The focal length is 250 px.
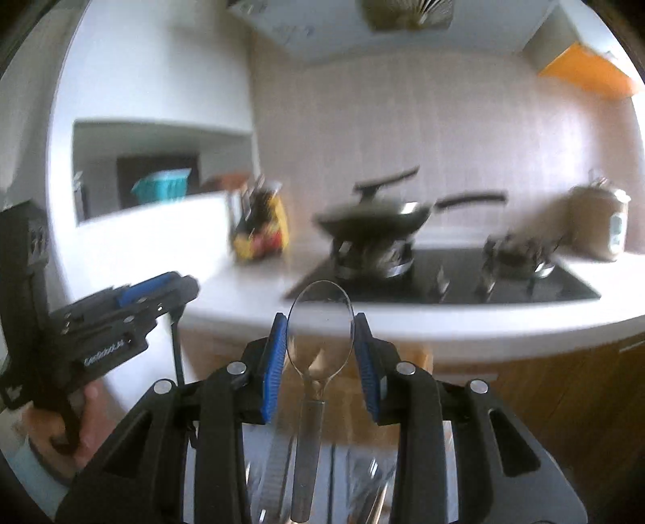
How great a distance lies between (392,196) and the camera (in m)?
0.846

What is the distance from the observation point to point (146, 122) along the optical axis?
478 millimetres

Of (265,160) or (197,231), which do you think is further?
(265,160)

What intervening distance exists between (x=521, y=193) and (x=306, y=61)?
95.5 cm

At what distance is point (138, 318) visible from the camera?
11.3cm

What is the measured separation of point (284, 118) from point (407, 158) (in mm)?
513

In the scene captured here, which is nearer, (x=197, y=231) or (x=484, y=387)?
(x=484, y=387)

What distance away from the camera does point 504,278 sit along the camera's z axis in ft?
1.473

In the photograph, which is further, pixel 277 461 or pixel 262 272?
pixel 262 272

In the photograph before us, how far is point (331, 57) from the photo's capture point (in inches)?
28.54

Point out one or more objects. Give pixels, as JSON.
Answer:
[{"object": "clear plastic spoon", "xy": [320, 338]}]

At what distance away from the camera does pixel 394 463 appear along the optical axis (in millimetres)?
230

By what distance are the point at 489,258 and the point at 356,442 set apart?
54.7cm

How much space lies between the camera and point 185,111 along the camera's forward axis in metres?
0.585

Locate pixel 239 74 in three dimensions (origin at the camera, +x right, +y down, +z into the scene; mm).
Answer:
(-345, -791, 784)

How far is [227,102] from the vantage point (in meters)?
0.756

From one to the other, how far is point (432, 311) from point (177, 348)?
0.378 metres

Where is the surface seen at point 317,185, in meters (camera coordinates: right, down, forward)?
(-0.014, -0.296, 0.927)
